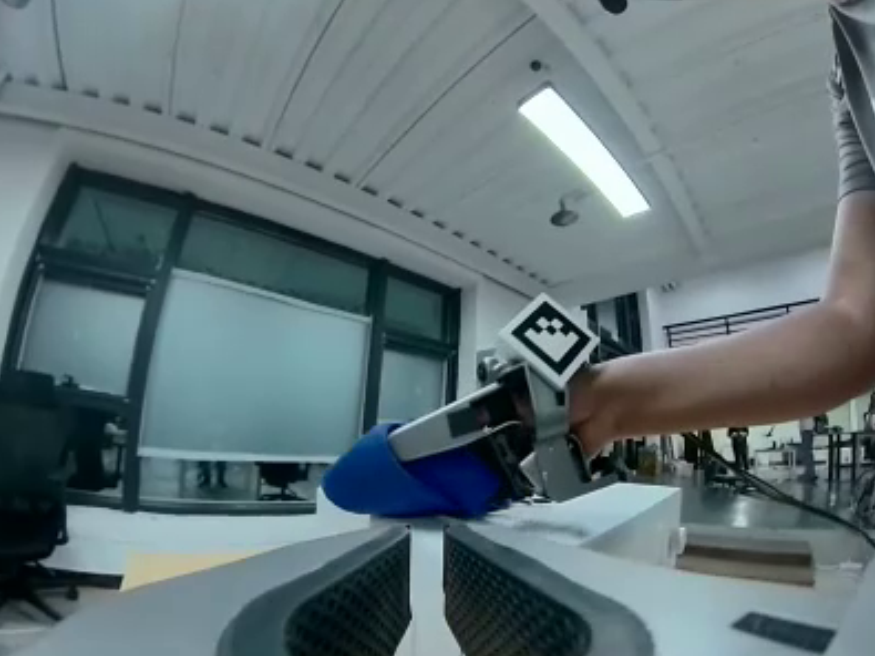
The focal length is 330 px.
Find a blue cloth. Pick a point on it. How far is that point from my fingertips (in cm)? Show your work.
Where the fingertips would meet: at (452, 518), depth ≈ 11.0 cm
Blue cloth: at (450, 484), depth ≈ 26.1 cm
Forward = object depth - fingertip depth = 26.1 - 11.0 = 15.1 cm
Right of the fingertips ≈ 0.9 cm
Down from the fingertips ≈ 4.4 cm
Straight-line distance = √(forward² + right² + down²) = √(15.1² + 0.9² + 4.4²) = 15.8 cm
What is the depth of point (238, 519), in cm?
205.4
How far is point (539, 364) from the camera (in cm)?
24.6
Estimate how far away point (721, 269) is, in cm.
267.1
